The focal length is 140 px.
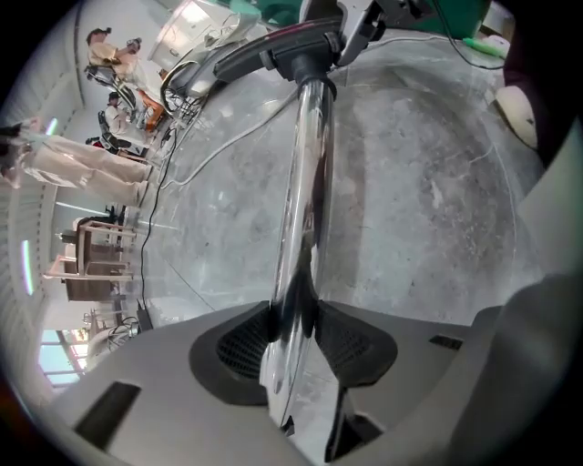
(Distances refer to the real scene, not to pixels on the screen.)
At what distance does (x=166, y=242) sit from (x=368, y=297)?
465 mm

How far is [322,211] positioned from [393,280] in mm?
89

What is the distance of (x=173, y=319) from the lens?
0.26 meters

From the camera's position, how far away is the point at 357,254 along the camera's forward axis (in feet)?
0.40

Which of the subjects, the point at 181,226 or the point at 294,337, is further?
the point at 181,226

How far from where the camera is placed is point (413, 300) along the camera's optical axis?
0.09 m

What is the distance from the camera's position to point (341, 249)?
0.13m

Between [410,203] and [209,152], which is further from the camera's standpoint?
[209,152]

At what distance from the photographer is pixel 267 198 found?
6.80 inches

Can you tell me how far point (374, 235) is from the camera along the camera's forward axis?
0.12 m

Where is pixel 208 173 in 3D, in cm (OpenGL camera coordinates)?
(-17.4, 13.0, -25.1)

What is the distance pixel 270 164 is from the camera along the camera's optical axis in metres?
0.18

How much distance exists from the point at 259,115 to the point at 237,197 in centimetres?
18.0

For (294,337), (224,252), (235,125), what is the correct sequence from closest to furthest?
(294,337), (224,252), (235,125)

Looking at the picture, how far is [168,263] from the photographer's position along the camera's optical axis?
288mm

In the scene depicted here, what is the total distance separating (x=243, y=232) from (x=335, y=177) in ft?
0.44

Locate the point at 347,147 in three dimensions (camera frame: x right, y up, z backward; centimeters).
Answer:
(6.5, 10.1, -13.7)

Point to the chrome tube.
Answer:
(306,191)
